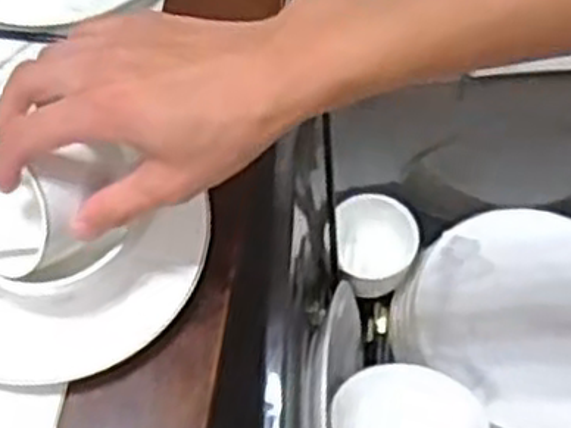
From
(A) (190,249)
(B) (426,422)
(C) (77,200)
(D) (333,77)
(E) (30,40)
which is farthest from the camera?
(B) (426,422)

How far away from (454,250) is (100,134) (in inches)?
17.34

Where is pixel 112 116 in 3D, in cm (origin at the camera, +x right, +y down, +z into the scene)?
(-7.8, -4.4, 43.7)

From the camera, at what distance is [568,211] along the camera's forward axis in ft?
2.78

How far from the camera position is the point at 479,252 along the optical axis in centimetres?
82.3

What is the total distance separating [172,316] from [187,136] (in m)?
0.13

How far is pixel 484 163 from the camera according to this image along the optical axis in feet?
2.71

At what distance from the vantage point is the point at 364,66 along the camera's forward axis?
0.43 meters

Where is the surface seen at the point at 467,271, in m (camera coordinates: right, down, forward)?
(0.148, 0.047, 0.820)

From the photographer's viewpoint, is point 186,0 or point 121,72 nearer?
point 121,72

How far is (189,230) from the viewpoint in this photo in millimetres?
558

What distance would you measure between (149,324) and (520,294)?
388 mm

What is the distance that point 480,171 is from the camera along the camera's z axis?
0.83 meters

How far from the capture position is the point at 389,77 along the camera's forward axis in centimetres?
43.1

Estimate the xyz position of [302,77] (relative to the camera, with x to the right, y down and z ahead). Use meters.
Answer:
(0.007, -0.061, 0.436)

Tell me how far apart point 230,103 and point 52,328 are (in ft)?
0.59

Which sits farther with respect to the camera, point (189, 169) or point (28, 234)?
point (28, 234)

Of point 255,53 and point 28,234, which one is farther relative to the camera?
point 28,234

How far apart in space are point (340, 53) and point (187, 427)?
0.740 feet

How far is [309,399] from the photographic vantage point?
0.69m

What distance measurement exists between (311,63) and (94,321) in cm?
19.9

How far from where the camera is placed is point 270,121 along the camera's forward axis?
0.45 meters

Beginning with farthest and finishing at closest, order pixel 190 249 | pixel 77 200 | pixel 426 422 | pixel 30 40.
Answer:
pixel 426 422, pixel 30 40, pixel 190 249, pixel 77 200
